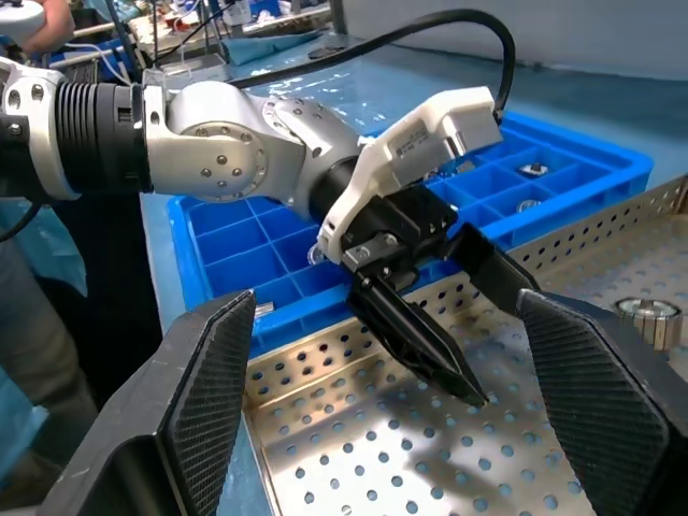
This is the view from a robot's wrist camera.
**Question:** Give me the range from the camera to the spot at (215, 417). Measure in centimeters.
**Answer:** 7.4 cm

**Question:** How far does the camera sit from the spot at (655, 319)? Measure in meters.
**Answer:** 0.240 m

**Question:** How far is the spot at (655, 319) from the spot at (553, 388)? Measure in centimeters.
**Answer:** 20.4 cm

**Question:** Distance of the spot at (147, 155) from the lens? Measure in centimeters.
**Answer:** 21.6 cm

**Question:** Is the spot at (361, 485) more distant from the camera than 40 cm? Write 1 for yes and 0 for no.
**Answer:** 0

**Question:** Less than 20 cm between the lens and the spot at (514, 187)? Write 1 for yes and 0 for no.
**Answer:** 0

